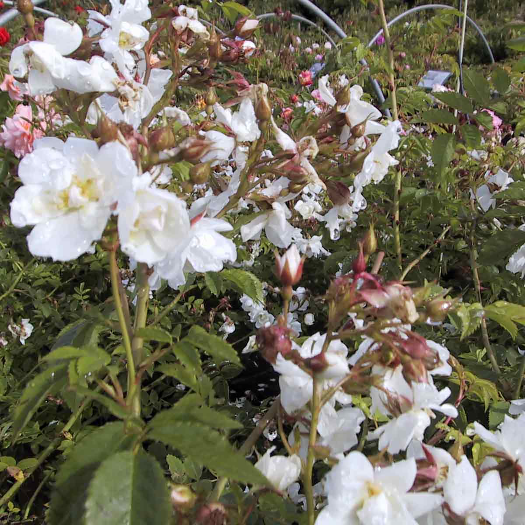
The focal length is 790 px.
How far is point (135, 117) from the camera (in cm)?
48.5
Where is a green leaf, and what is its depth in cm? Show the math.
Location: (208, 451)
Edges: (159, 427), (267, 481)
Size in the image = √((267 - 159)² + (481 - 427)²) = 121 px
Actual size ≈ 5.2 cm
Depth = focal length × actual size / size in the image = 790 × 5.2 / 121 = 34.0 cm
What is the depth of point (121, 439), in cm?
36.7
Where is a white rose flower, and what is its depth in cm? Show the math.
Location: (70, 194)
Edges: (29, 248), (110, 142)
Size in the image = √((110 - 29)² + (248 - 142)²) = 133 px
Actual size ≈ 6.4 cm
Depth = focal length × actual size / size in the image = 790 × 6.4 / 133 = 38.0 cm
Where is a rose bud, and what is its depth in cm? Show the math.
Location: (289, 266)
Edges: (288, 285), (292, 244)
Size in the image = √((292 - 288)² + (285 - 244)²) = 41 px
Actual size ≈ 2.3 cm
Depth = focal length × actual size / size in the image = 790 × 2.3 / 41 = 44.3 cm
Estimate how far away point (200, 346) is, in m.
0.39
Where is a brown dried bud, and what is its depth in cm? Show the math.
Location: (274, 342)
Edges: (262, 355), (287, 327)
Size in the image = √((287 - 262)² + (355 - 327)²) = 38 px
Actual size ≈ 1.8 cm
Depth = focal length × actual size / size in the image = 790 × 1.8 / 38 = 37.4 cm
